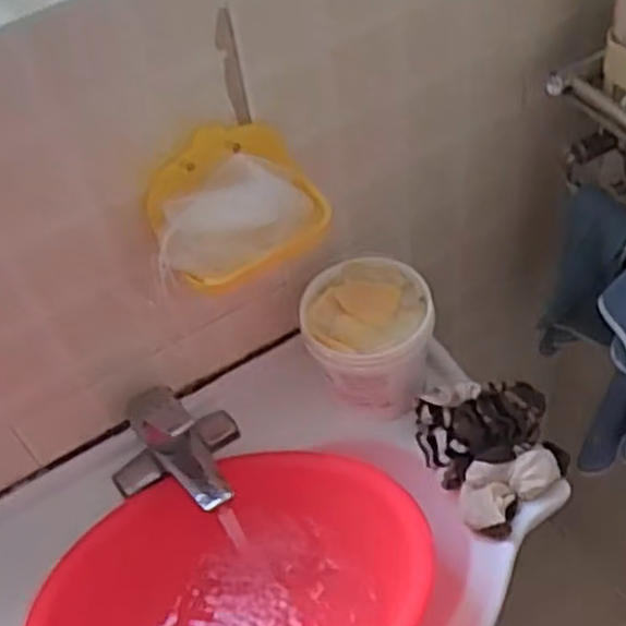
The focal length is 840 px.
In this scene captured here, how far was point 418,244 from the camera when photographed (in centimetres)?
93.4

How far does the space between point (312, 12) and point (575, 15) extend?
288 millimetres

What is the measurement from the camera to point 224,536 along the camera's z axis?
805 millimetres

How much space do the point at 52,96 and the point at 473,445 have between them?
43.9 centimetres

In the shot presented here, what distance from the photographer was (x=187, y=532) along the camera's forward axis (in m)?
0.791

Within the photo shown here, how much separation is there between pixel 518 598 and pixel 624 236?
2.341 feet

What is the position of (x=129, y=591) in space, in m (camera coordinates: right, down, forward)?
(-0.167, 0.254, 0.736)

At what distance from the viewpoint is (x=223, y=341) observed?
86.3 centimetres

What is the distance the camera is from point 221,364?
0.873 metres

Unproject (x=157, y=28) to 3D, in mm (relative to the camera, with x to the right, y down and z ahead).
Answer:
(-106, -189, 647)

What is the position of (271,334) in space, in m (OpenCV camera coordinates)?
(-0.042, 0.028, 0.887)

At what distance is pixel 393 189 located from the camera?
2.833 ft

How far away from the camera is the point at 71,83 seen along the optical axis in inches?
25.03

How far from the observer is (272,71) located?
71.7 centimetres

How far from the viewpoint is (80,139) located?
66.3 cm

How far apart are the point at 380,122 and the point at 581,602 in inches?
34.61
